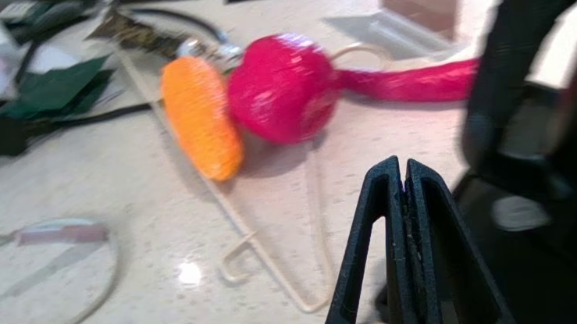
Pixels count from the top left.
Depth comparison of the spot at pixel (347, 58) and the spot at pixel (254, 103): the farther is the spot at pixel (347, 58).
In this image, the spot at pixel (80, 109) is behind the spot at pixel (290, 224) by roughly 0.113 metres.
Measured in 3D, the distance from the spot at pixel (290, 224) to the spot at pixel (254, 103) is 0.084 metres.
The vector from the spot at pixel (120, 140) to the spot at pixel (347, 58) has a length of 0.210 metres.
